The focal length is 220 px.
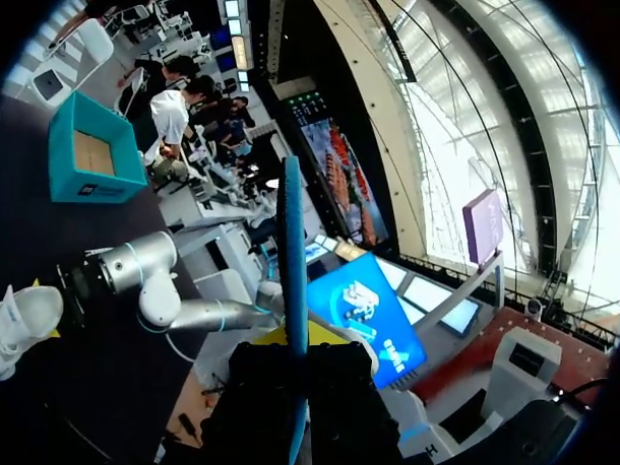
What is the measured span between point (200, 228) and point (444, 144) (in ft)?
19.067

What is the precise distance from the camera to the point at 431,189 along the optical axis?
528.6 cm

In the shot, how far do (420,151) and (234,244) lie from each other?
552.7cm

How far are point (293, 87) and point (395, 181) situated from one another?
473.3 centimetres

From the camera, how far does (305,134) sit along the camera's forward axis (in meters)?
6.675

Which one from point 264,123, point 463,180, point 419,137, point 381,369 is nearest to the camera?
point 381,369

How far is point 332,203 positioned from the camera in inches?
289.77

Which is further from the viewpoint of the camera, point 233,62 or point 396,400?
point 233,62

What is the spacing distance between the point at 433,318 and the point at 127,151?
2.377m

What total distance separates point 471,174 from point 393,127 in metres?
2.550

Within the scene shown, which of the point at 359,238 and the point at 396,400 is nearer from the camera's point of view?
the point at 396,400

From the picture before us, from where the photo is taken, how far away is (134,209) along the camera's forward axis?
0.648 meters

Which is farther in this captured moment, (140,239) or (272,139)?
(272,139)

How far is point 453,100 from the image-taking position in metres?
3.587

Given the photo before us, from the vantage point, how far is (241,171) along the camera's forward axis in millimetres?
5854

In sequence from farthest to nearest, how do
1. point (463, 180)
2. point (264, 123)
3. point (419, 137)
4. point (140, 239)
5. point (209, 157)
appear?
point (264, 123) > point (419, 137) > point (463, 180) > point (209, 157) > point (140, 239)

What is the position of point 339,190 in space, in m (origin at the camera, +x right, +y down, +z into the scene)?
(0.981, -1.377, 6.892)

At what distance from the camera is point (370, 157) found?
6217 millimetres

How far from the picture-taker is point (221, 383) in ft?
5.174

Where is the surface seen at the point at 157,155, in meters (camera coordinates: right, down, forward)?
(-1.236, -0.641, 1.347)

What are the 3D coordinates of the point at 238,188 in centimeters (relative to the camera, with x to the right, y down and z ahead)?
(-156.6, -98.1, 447.9)

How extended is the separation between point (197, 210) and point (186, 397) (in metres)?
1.998

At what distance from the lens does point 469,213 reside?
1.587 metres
